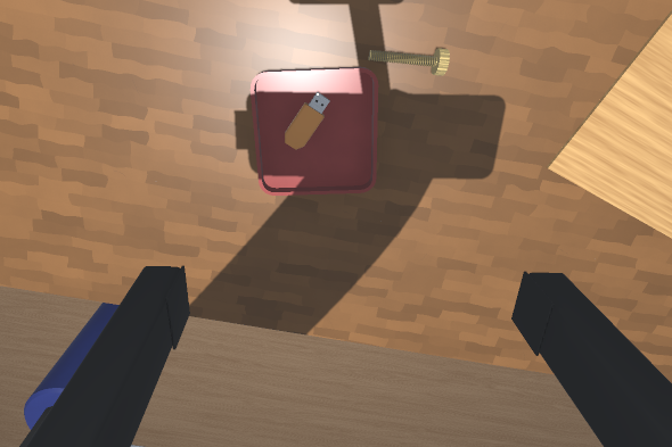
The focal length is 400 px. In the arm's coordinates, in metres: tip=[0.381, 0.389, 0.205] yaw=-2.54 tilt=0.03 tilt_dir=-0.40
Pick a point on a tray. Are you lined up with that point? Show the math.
Tray: pixel (333, 141)
Spot straight below the gripper: (329, 128)
Gap right in the image ~ 0.003 m
Gap up in the image ~ -0.011 m
Image right, in the arm's axes = (cos(yaw), sin(yaw)) = (cos(-2.54), sin(-2.54)) = (-0.824, -0.566)
Image up, in the arm's axes = (-sin(yaw), cos(yaw)) = (0.566, -0.824)
Move = gap right * image right + gap up * image up = 0.003 * (-0.824, -0.566) + (-0.011) * (0.566, -0.824) = (-0.009, 0.007) m
New position = tip + move = (0.381, 0.389) + (-0.009, 0.007) = (0.372, 0.396) m
Distance to move = sqrt((-0.009)**2 + 0.007**2) = 0.011 m
Lined up (within 0.02 m)? 0.011 < 0.02, so yes
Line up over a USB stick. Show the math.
USB stick: pixel (305, 122)
Spot straight below the gripper: (329, 128)
Gap right in the image ~ -0.018 m
Gap up in the image ~ 0.007 m
Image right, in the arm's axes = (cos(yaw), sin(yaw)) = (cos(-2.54), sin(-2.54)) = (-0.824, -0.566)
Image up, in the arm's axes = (-sin(yaw), cos(yaw)) = (0.566, -0.824)
Move = gap right * image right + gap up * image up = -0.018 * (-0.824, -0.566) + 0.007 * (0.566, -0.824) = (0.019, 0.004) m
New position = tip + move = (0.381, 0.389) + (0.019, 0.004) = (0.400, 0.393) m
Distance to move = sqrt(0.019**2 + 0.004**2) = 0.019 m
Lined up before the move (within 0.02 m)? 0.019 < 0.02, so yes
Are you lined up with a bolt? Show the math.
Bolt: pixel (416, 59)
Spot straight below the gripper: (329, 128)
Gap right in the image ~ 0.061 m
Gap up in the image ~ 0.055 m
Image right, in the arm's axes = (cos(yaw), sin(yaw)) = (cos(-2.54), sin(-2.54)) = (-0.824, -0.566)
Image up, in the arm's axes = (-sin(yaw), cos(yaw)) = (0.566, -0.824)
Move = gap right * image right + gap up * image up = 0.061 * (-0.824, -0.566) + 0.055 * (0.566, -0.824) = (-0.019, -0.080) m
New position = tip + move = (0.381, 0.389) + (-0.019, -0.080) = (0.362, 0.309) m
Distance to move = sqrt((-0.019)**2 + (-0.080)**2) = 0.082 m
Lined up (within 0.02 m)? 0.082 >= 0.02, so no
